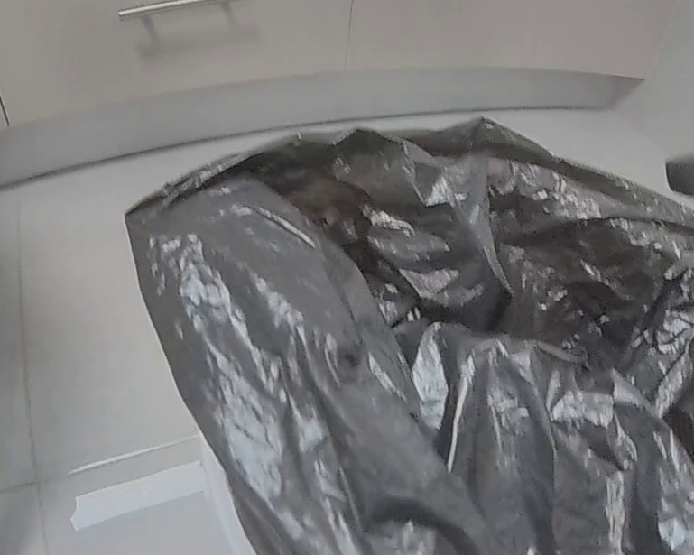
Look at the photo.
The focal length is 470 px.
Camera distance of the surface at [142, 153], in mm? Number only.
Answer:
648
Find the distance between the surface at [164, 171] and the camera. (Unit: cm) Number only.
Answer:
62.4
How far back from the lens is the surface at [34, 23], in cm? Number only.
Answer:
41.1
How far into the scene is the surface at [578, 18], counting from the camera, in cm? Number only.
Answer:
78.8
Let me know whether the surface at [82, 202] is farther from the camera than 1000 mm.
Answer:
nope
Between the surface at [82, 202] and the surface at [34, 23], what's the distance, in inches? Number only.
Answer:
9.2
